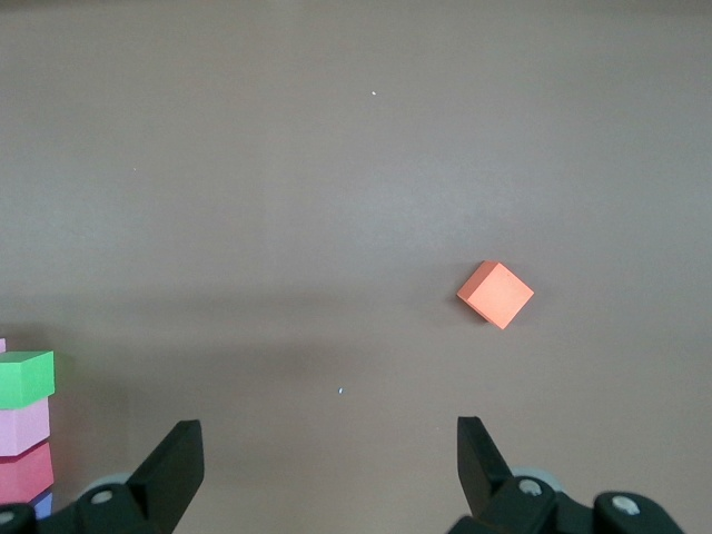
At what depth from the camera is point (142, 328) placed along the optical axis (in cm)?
58.9

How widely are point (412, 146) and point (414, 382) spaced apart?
322 millimetres

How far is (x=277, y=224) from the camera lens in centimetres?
58.3

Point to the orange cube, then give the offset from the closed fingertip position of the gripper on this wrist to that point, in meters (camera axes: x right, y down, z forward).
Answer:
(495, 294), offset (0.179, -0.028, 0.366)

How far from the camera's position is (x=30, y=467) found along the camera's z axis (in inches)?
22.20

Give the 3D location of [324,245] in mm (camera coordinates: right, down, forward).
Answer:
(-47, -32, 585)

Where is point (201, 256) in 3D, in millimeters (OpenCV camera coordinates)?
(-213, -17, 585)

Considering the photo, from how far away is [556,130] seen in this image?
577 millimetres

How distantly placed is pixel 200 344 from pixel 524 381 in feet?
1.480

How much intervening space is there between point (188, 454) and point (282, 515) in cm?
55.1

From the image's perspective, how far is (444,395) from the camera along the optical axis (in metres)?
0.597

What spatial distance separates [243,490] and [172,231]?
0.373 m

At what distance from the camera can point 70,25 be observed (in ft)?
1.858

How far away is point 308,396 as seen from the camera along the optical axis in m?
0.596

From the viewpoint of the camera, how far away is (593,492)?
606 mm
